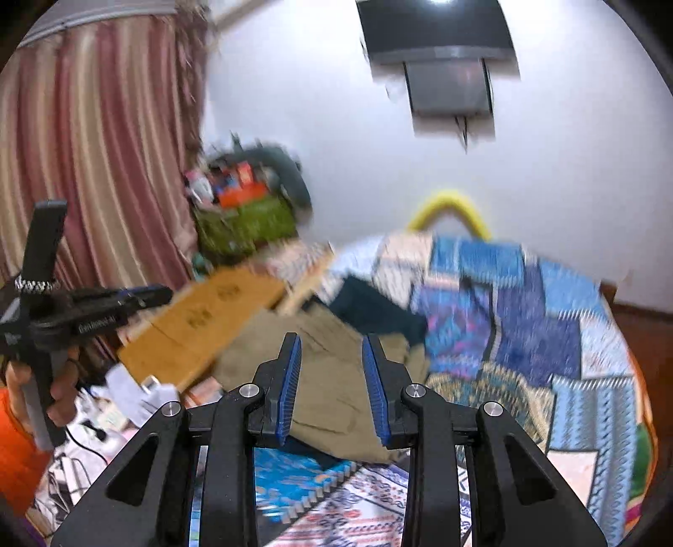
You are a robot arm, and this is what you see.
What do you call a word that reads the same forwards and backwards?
A palindrome
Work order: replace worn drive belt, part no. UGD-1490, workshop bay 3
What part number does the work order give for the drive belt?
UGD-1490
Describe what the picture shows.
A black two-fingered gripper points toward a bed with a patchwork cover and some clothes on it, while a hand at the left holds another black device near striped curtains.
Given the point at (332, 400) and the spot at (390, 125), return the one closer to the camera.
the point at (332, 400)
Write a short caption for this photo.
Clothes on a patchwork-covered bed
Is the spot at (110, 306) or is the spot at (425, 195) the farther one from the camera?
the spot at (425, 195)
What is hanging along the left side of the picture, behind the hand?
A striped curtain
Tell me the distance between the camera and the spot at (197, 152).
63.5 inches
